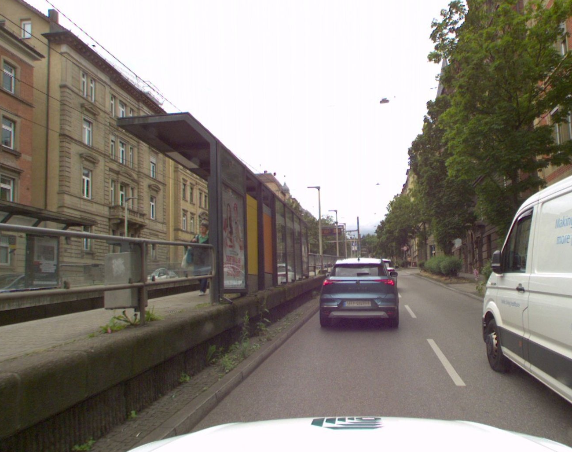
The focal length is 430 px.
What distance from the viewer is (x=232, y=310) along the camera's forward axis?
6542 mm

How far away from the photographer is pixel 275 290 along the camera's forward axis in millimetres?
9362

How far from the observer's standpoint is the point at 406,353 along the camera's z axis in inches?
258

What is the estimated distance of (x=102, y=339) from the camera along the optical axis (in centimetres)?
370

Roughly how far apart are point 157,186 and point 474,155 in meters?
36.0

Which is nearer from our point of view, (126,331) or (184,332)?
(126,331)

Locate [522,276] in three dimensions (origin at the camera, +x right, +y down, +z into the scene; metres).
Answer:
(2.62, 0.55, 4.40)

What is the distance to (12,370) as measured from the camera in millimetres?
2805

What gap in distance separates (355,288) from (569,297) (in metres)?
5.39

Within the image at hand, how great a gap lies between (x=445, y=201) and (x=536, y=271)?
2110 centimetres

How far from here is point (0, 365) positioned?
2940mm

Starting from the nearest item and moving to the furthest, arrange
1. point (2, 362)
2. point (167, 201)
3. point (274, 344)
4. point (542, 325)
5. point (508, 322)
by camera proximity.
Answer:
point (2, 362) → point (542, 325) → point (508, 322) → point (274, 344) → point (167, 201)

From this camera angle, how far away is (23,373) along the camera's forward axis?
9.20 ft

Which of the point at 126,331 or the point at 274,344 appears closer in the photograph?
the point at 126,331

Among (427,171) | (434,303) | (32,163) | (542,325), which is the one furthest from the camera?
(32,163)

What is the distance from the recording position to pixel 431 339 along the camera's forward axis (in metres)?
7.51

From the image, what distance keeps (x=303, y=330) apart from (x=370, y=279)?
185 cm

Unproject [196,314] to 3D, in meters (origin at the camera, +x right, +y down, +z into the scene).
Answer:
(-1.07, 1.08, 5.35)

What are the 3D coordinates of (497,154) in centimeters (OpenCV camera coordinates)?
(639, -213, 1228)

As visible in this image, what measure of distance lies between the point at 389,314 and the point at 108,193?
3307 centimetres

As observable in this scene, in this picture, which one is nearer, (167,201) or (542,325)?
(542,325)

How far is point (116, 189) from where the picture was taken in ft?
125

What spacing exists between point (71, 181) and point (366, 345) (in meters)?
30.5
